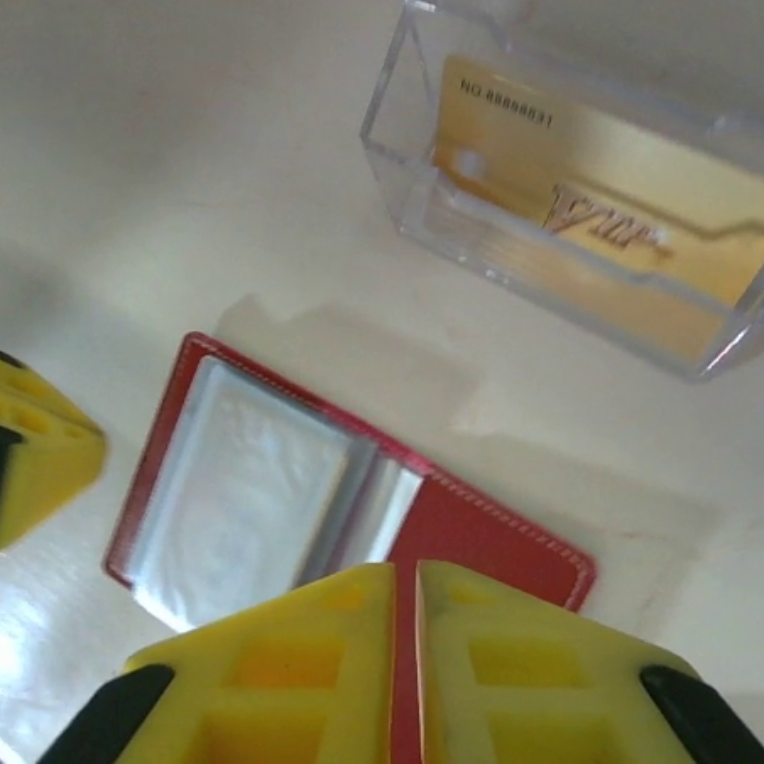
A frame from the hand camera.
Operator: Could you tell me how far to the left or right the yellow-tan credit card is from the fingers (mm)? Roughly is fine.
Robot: Approximately 56 mm right.
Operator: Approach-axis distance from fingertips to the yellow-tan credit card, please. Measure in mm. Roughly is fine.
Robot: 80 mm forward.
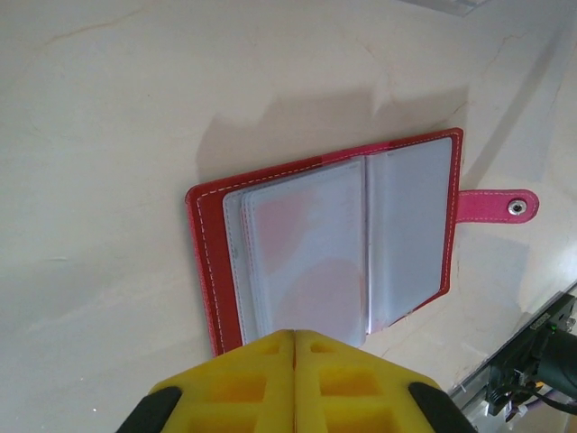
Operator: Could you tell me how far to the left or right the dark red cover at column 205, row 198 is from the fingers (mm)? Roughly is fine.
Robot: Approximately 29 mm left.
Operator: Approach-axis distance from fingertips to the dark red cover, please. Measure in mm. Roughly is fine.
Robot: 37 mm forward.
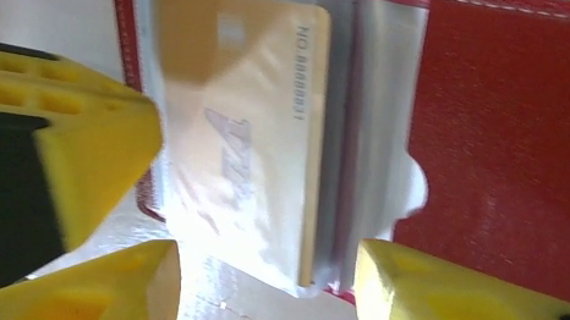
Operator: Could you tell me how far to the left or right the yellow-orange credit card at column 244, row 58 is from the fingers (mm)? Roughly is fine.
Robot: Approximately 6 mm left.
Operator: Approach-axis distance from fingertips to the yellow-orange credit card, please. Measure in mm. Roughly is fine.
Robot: 48 mm forward.
